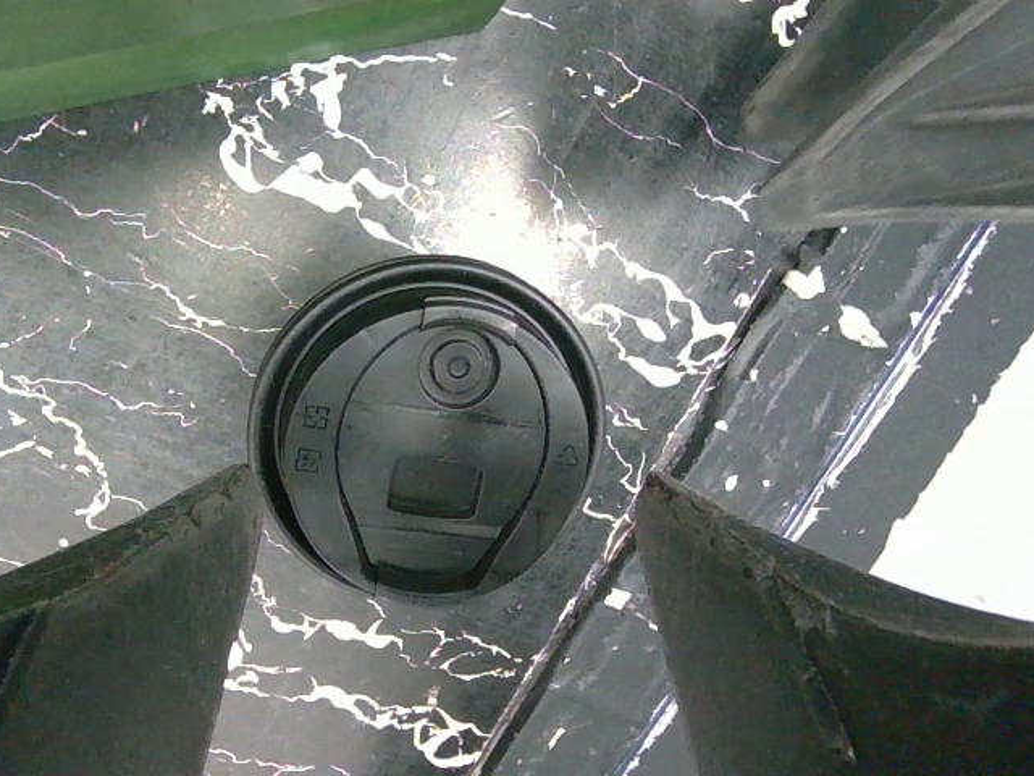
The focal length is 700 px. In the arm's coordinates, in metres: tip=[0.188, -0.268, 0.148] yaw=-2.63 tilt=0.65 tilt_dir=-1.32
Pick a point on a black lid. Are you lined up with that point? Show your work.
Black lid: at (428, 396)
Spot straight below the gripper: (437, 459)
Gap right in the image ≈ -0.002 m
Gap up in the image ≈ 0.015 m
Image right, in the arm's axes = (cos(yaw), sin(yaw)) = (cos(-2.63), sin(-2.63)) = (-0.872, -0.490)
Image up, in the arm's axes = (-sin(yaw), cos(yaw)) = (0.490, -0.872)
Move = gap right × image right + gap up × image up = -0.002 × (-0.872, -0.490) + 0.015 × (0.490, -0.872) = (0.009, -0.012) m
Target = tip + move = (0.188, -0.268) + (0.009, -0.012) = (0.197, -0.280) m
Distance to move = √(0.009² + (-0.012)²) = 0.015 m
Lined up (within 0.02 m)? 0.015 < 0.02, so yes
